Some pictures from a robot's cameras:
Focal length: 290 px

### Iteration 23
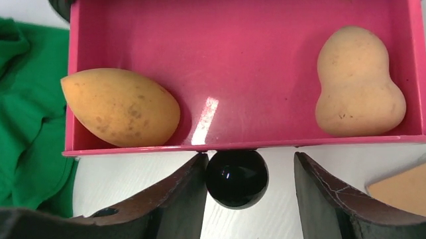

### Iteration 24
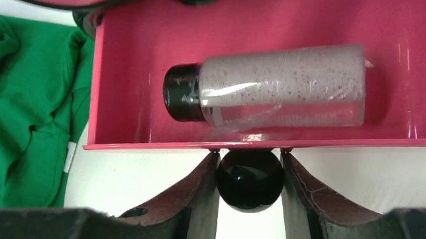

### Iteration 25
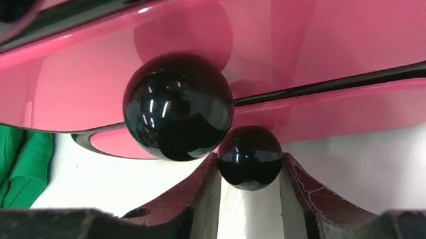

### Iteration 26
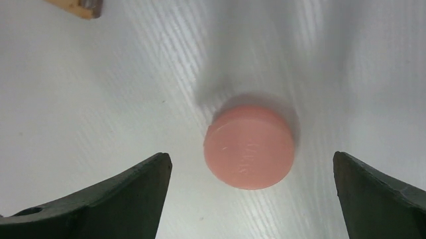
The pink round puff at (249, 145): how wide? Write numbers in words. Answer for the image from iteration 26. five centimetres
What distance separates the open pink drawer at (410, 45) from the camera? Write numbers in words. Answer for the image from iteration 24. thirteen centimetres
